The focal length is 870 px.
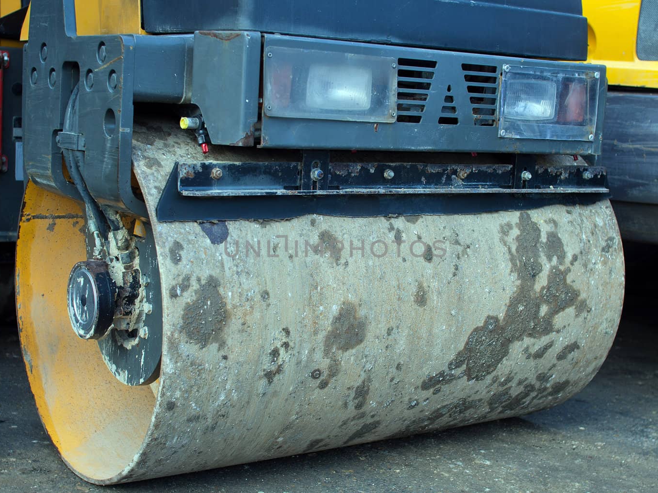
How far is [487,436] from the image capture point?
2826mm

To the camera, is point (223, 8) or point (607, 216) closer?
point (223, 8)

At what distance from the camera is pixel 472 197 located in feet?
7.78

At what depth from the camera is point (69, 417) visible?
2.59 metres

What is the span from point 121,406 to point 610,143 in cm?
178

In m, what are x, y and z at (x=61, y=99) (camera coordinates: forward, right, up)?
(2.19, -0.67, 0.37)

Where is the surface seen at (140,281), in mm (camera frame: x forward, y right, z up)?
(2215, -479, -90)

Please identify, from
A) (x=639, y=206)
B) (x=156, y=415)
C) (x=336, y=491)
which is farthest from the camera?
(x=639, y=206)

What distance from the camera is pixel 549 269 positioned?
2440mm

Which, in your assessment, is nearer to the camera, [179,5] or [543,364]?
[179,5]

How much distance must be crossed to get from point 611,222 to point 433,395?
0.79m

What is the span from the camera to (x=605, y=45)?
2.99 meters

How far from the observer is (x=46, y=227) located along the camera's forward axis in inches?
104

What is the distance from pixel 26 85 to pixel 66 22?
31 cm

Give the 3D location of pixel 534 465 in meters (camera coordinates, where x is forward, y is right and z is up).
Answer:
(2.60, 0.61, -0.66)

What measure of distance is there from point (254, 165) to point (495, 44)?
0.78 m

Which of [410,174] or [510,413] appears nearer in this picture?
[410,174]

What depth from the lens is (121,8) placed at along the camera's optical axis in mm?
2167

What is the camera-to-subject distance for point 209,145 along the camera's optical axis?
207cm

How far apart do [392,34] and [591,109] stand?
2.17 feet

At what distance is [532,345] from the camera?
2.47 m

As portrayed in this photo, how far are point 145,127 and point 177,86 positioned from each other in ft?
0.44

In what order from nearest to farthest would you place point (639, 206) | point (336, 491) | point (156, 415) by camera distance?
point (156, 415)
point (336, 491)
point (639, 206)
